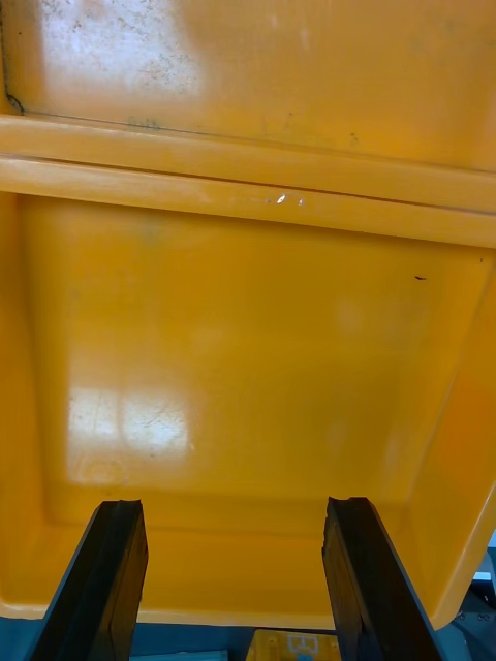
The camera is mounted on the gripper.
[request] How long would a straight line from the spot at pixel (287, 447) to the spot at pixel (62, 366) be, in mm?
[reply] 179 mm
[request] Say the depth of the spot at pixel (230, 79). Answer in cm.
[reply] 22.1 cm
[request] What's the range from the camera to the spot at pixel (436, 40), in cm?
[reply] 21.7 cm
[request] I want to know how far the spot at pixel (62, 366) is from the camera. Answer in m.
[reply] 0.286 m
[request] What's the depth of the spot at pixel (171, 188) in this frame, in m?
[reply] 0.181 m
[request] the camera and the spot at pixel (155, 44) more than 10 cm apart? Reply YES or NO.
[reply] YES
